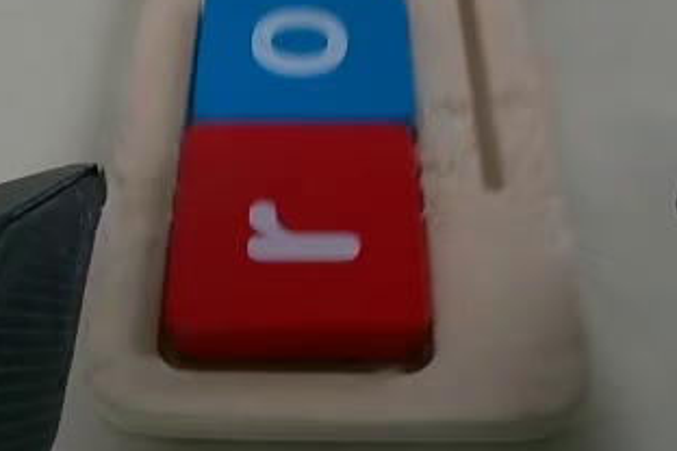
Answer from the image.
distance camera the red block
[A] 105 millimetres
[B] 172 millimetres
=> [A]
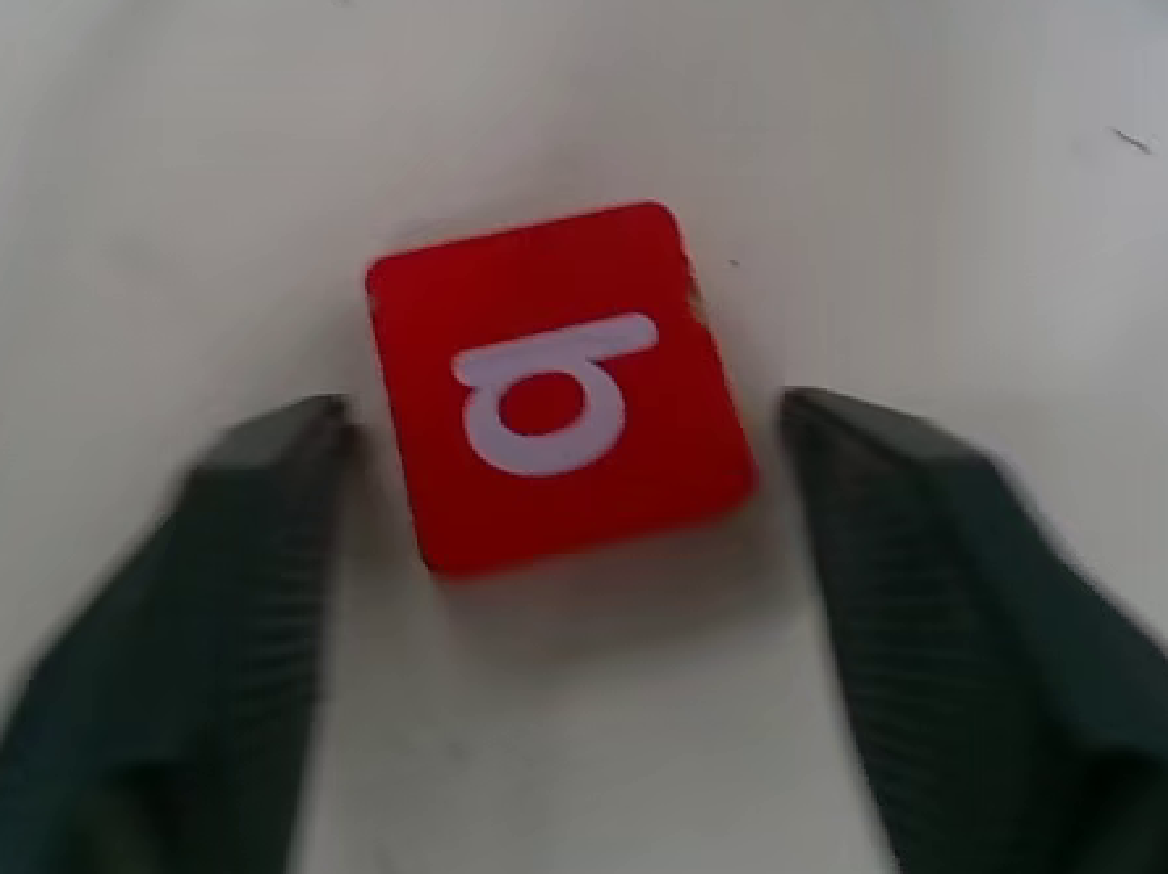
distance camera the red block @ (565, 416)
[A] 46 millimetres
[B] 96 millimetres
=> [B]
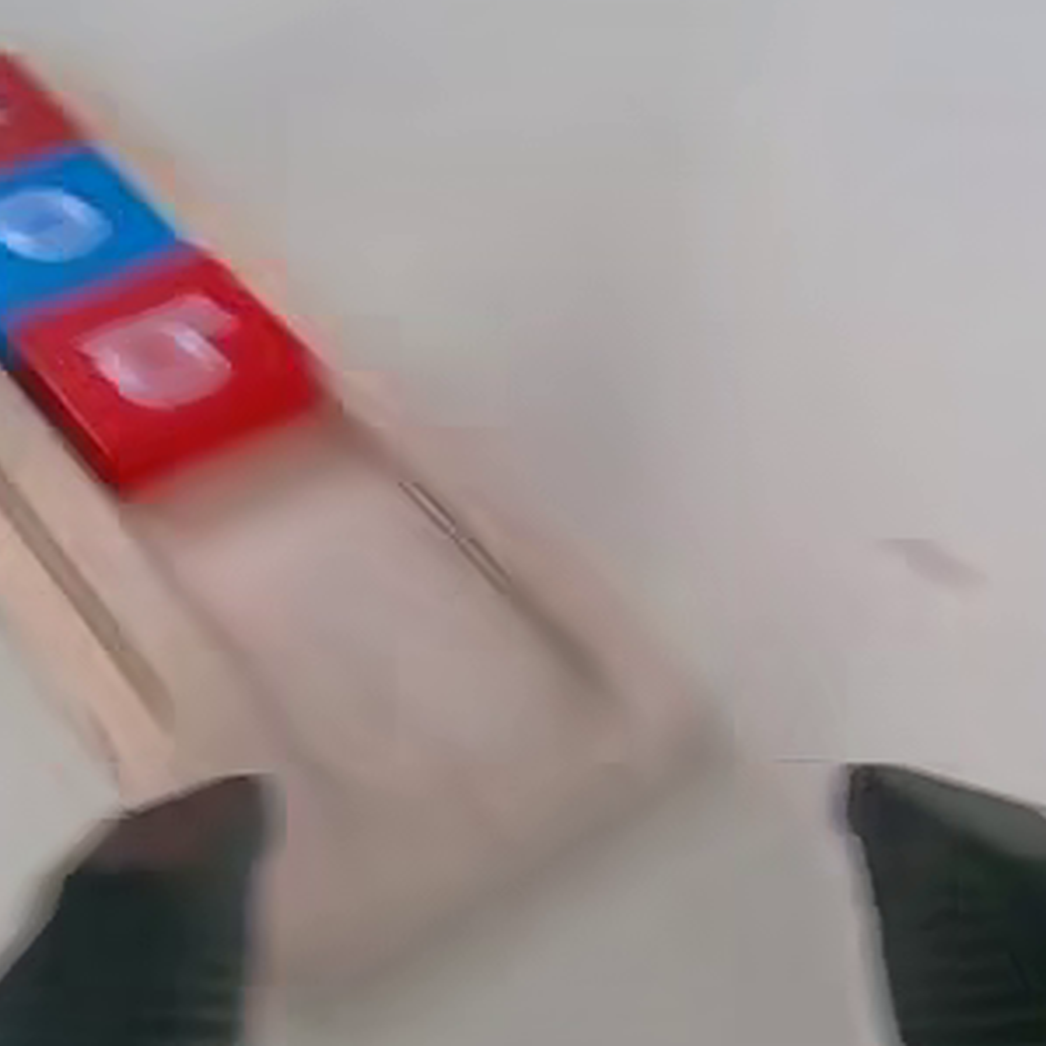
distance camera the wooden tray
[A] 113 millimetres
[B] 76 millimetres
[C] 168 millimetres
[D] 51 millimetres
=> [C]
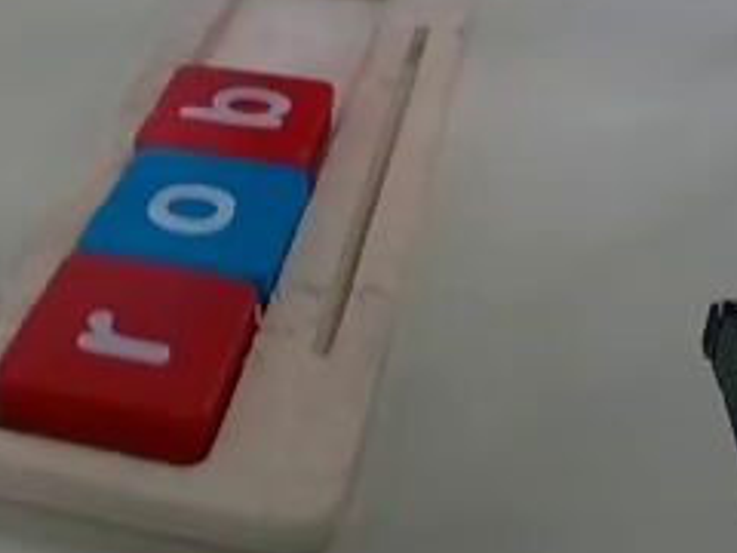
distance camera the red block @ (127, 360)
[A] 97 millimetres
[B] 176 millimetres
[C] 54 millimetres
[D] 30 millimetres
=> [B]
